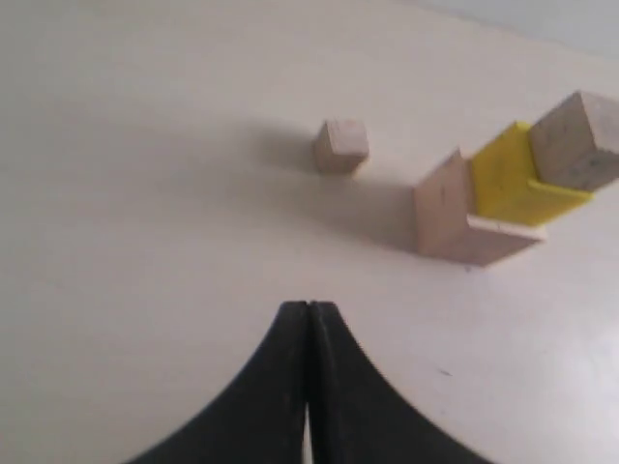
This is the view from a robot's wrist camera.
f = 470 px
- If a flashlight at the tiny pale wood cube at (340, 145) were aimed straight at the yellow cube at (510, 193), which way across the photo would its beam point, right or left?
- right
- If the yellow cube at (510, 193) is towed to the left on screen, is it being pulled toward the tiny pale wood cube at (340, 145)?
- yes
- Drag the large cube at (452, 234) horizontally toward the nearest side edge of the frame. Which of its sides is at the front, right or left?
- right
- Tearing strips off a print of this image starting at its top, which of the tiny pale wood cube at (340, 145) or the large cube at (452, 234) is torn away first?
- the tiny pale wood cube
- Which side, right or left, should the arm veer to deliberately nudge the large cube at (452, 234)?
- right
